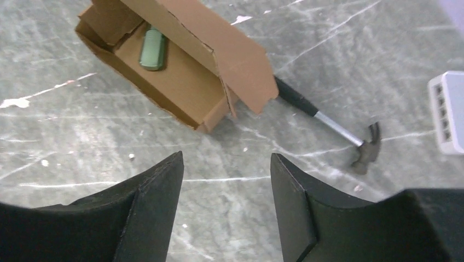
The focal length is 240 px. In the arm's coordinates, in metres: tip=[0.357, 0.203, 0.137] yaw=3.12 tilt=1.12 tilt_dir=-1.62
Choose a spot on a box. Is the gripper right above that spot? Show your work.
Box: pixel (203, 100)
Going straight down, the gripper lands at: (225, 173)
Gap right in the picture ~ -0.028 m
Gap up in the picture ~ 0.087 m
Picture right, in the arm's axes = (cos(yaw), sin(yaw)) = (cos(3.12), sin(3.12)) = (-1.000, 0.022)
Picture up, in the arm's axes = (-sin(yaw), cos(yaw)) = (-0.022, -1.000)
Move = gap right * picture right + gap up * picture up = -0.028 * (-1.000, 0.022) + 0.087 * (-0.022, -1.000) = (0.026, -0.088) m
Goal = tip + move = (0.357, 0.203) + (0.026, -0.088) = (0.383, 0.115) m
Length of the move = sqrt(0.026**2 + (-0.088)**2) = 0.092 m
Lined up (within 0.02 m)? 0.092 >= 0.02, so no
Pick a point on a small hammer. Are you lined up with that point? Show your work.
Small hammer: pixel (367, 147)
Going straight down, the gripper lands at: (225, 173)
Gap right in the picture ~ 0.165 m
Gap up in the picture ~ 0.030 m
Picture right, in the arm's axes = (cos(yaw), sin(yaw)) = (cos(3.12), sin(3.12)) = (-1.000, 0.022)
Picture up, in the arm's axes = (-sin(yaw), cos(yaw)) = (-0.022, -1.000)
Move = gap right * picture right + gap up * picture up = 0.165 * (-1.000, 0.022) + 0.030 * (-0.022, -1.000) = (-0.166, -0.026) m
Goal = tip + move = (0.357, 0.203) + (-0.166, -0.026) = (0.191, 0.177) m
Length of the move = sqrt((-0.166)**2 + (-0.026)**2) = 0.168 m
Lined up (within 0.02 m)? 0.168 >= 0.02, so no
